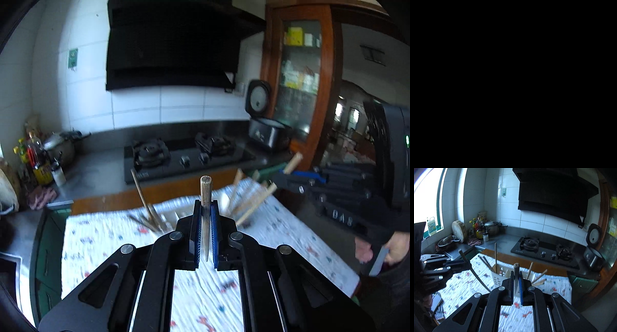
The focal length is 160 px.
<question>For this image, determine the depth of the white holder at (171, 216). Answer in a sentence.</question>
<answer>I'd estimate 33.9 cm.</answer>
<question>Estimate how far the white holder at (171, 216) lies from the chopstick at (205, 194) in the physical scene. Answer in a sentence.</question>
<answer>They're about 25.9 cm apart.</answer>
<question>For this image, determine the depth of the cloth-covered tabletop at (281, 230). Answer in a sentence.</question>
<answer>That's 45.1 cm.</answer>
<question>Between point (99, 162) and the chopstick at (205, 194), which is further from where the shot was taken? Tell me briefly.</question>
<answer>Looks like point (99, 162).</answer>
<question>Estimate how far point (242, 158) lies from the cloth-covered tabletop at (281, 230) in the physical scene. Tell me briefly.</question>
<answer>About 55.3 cm.</answer>
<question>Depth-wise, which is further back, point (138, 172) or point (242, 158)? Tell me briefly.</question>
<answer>Point (242, 158).</answer>
